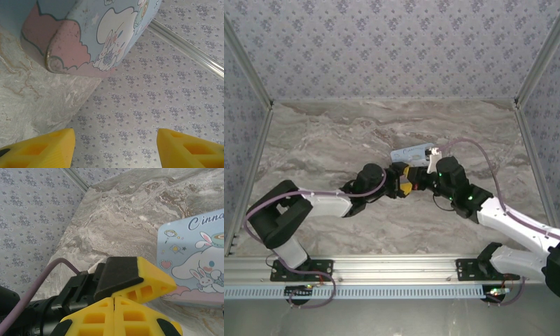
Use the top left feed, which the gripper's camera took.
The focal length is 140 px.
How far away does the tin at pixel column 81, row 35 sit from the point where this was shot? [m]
0.065
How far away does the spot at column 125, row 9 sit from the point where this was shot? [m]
0.092
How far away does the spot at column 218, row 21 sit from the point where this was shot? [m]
0.481
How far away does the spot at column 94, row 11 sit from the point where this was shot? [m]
0.063
